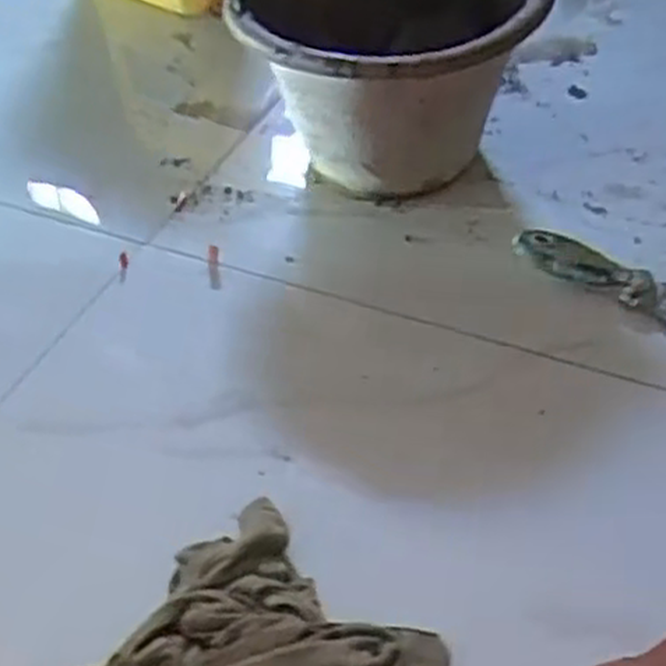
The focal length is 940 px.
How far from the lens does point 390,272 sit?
755 mm

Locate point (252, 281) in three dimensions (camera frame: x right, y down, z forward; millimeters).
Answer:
(-66, -42, 763)

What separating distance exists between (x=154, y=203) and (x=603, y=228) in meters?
0.389

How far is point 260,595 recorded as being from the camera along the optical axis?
51.8 centimetres

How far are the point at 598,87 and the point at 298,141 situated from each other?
0.322 m

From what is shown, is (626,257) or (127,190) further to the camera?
(127,190)

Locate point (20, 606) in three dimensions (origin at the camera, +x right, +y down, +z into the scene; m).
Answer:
(-0.191, 0.167, 0.572)

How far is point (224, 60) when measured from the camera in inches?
41.44

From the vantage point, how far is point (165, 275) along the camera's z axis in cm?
77.9

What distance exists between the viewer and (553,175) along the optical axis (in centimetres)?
82.6

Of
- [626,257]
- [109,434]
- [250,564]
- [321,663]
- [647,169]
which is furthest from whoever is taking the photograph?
[647,169]

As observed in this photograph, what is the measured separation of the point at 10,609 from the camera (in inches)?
22.38

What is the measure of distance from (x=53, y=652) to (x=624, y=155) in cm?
62.5

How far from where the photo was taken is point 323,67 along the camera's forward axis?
2.250ft

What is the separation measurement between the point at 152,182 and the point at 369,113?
25.9 cm

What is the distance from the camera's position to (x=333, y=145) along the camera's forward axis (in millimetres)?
776

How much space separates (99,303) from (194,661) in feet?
1.201

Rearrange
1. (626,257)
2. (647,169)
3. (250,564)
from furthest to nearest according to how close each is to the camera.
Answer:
(647,169) > (626,257) > (250,564)

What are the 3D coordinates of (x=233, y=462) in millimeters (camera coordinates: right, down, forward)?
(-68, 89, 639)

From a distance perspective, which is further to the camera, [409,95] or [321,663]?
[409,95]

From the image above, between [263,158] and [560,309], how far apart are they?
12.67 inches

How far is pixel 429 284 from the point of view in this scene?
0.734m

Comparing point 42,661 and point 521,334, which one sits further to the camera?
point 521,334
